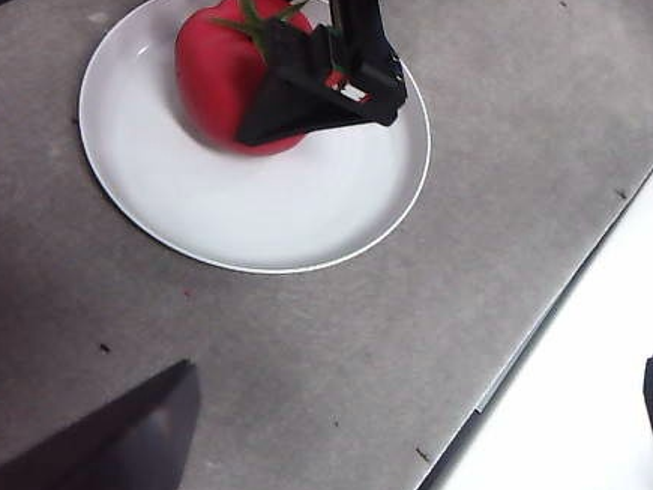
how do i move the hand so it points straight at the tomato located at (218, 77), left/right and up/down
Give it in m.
left 0.099 / up 0.016
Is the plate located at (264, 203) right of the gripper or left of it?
left
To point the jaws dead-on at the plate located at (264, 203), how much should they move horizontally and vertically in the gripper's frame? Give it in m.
left 0.087 / down 0.054
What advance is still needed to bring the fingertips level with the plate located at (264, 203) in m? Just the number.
0.242
